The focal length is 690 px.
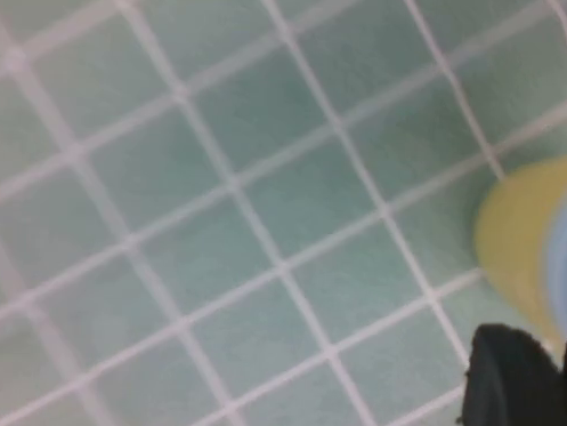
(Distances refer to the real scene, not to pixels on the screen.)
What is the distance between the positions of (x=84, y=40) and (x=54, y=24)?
1.6cm

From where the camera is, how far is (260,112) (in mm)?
315

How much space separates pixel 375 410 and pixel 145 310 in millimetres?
115

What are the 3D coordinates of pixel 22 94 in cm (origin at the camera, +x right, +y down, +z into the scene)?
(-12.1, -5.5, 32.3)

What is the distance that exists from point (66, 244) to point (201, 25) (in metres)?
0.12

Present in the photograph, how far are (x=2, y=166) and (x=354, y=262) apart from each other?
17.1cm

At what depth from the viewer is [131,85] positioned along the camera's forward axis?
1.047ft

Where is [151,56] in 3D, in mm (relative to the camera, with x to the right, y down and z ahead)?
(-60, -71, 317)

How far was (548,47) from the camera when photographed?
30.1 centimetres

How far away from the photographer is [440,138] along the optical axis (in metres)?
0.31

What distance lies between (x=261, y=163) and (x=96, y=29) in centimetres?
9.7

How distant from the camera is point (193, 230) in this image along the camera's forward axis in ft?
1.06

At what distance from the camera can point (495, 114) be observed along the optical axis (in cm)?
30.7

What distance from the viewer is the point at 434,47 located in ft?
1.01

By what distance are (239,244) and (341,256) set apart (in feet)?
0.16

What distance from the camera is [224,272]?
320mm

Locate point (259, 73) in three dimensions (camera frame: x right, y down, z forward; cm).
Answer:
(-1.1, -6.3, 31.3)

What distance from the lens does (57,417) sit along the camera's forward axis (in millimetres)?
330
